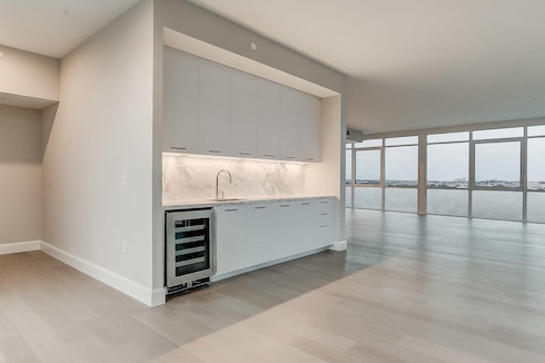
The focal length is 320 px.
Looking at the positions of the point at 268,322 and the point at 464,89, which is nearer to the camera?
the point at 268,322

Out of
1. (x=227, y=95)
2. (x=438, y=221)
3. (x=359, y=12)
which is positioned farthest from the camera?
(x=438, y=221)

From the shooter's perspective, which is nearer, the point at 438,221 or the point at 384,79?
the point at 384,79

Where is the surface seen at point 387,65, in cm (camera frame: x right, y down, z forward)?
(175, -179, 497)

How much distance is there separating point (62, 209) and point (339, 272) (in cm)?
384

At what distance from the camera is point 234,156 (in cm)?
413

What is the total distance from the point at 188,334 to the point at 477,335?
220 centimetres

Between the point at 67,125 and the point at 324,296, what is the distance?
3.96 meters

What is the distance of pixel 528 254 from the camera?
5.51 meters

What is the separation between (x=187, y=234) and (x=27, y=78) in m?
3.26

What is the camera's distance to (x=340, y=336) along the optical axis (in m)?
2.53

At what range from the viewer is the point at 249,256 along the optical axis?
13.1 ft

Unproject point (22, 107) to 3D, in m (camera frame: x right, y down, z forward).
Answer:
(-3.91, -1.16, 4.82)

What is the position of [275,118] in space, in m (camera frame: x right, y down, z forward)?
(0.03, -0.93, 4.71)

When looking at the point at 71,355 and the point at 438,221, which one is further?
the point at 438,221

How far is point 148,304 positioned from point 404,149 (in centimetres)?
1061

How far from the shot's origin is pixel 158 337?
239cm

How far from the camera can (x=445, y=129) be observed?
10.8m

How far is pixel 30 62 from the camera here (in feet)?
13.8

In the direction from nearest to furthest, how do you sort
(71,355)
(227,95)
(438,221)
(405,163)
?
(71,355), (227,95), (438,221), (405,163)

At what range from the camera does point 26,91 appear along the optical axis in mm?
4176

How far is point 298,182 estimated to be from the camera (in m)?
5.70

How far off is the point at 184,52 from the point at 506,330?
3944 millimetres
